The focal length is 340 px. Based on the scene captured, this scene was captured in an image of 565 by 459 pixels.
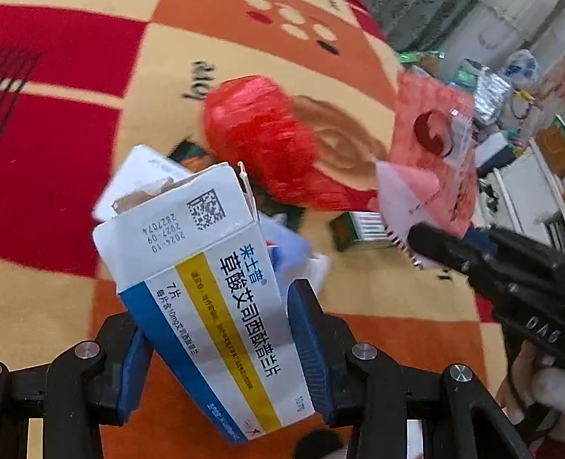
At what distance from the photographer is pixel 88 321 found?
0.139 m

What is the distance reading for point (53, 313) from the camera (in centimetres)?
13.1

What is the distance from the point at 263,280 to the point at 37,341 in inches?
4.57

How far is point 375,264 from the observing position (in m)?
0.257

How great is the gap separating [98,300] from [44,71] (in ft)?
0.581

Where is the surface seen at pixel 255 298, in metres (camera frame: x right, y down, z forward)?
(-0.007, 0.020, 0.097)

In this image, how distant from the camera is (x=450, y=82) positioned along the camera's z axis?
193.4cm

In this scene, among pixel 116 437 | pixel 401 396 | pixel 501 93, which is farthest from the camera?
pixel 501 93

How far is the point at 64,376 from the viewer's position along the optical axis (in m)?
0.060

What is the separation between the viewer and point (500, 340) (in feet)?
1.040

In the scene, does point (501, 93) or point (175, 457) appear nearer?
point (175, 457)

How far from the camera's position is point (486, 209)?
5.416ft

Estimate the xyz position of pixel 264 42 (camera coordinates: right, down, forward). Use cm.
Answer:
(-1.4, -20.7, 33.4)

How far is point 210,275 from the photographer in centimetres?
8.8

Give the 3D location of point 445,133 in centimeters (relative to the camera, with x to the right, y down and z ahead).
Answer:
(8.8, -4.8, 15.9)

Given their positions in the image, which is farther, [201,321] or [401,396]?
[201,321]

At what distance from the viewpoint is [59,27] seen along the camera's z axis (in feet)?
0.677

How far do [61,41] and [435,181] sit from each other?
0.296 metres

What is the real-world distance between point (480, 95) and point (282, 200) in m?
2.168

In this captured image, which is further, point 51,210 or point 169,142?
point 169,142

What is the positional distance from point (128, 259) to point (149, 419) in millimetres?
102

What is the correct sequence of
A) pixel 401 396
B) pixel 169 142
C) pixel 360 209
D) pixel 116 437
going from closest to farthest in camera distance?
pixel 401 396 → pixel 116 437 → pixel 169 142 → pixel 360 209

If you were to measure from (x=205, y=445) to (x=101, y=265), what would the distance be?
10.7 centimetres
